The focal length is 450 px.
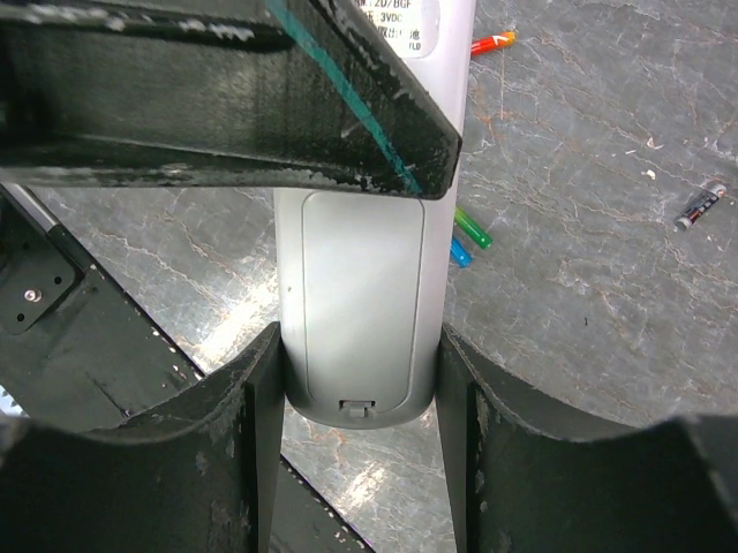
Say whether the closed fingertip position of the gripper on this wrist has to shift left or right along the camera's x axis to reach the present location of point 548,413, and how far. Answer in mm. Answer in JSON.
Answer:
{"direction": "right", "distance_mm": 33}

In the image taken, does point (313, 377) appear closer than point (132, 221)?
Yes

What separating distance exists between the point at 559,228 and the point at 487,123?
0.10 m

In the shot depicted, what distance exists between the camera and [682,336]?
0.33m

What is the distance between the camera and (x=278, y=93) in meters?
0.07

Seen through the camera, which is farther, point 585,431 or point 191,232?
point 191,232

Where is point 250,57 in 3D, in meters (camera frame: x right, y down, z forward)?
(-0.018, -0.034, 0.069)

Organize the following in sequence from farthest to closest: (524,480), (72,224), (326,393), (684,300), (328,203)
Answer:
(72,224) > (684,300) > (326,393) > (328,203) > (524,480)

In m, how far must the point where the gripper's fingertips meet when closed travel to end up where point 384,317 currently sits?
0.04

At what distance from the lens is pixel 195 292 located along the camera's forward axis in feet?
1.16

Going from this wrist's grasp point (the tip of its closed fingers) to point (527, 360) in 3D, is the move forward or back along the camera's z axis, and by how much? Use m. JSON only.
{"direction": "forward", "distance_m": 0.185}

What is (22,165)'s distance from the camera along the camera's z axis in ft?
0.23

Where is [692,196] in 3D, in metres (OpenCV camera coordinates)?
(0.250, -0.062, 0.342)

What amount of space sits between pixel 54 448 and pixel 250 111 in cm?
5.6

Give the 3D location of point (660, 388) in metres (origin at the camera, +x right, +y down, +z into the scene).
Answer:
(0.216, 0.082, 0.328)

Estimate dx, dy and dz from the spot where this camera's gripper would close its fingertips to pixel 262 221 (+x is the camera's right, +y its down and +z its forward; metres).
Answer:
(-0.080, -0.062, 0.206)

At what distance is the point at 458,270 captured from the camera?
34.4 cm

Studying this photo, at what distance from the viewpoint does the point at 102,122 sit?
0.07m

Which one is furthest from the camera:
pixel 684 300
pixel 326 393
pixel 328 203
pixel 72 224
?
pixel 72 224

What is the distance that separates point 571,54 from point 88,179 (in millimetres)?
390

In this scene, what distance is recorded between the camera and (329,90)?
73mm

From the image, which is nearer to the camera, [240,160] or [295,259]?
[240,160]

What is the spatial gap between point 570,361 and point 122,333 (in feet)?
1.12

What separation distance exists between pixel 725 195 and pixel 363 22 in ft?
1.27

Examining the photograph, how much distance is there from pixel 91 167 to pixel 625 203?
36.7 centimetres

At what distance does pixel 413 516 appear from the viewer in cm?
32.6

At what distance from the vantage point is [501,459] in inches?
2.82
